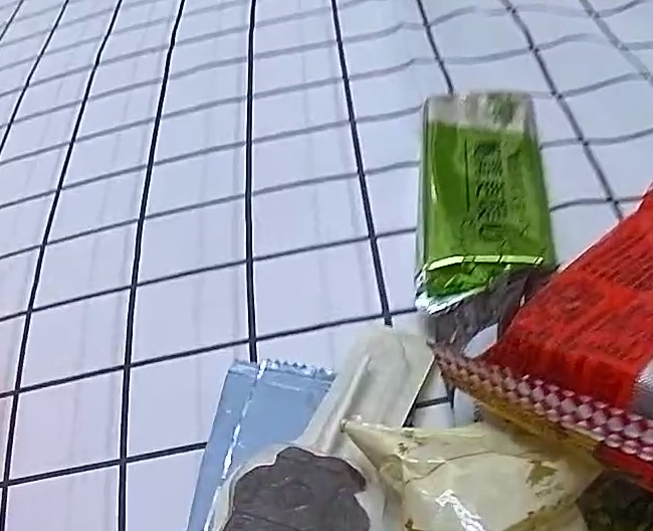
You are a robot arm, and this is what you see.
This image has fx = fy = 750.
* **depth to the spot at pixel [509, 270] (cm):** 24
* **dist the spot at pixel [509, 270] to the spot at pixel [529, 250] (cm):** 1
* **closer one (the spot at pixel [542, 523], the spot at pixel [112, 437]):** spot at pixel [542, 523]
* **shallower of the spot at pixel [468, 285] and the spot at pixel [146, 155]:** spot at pixel [468, 285]
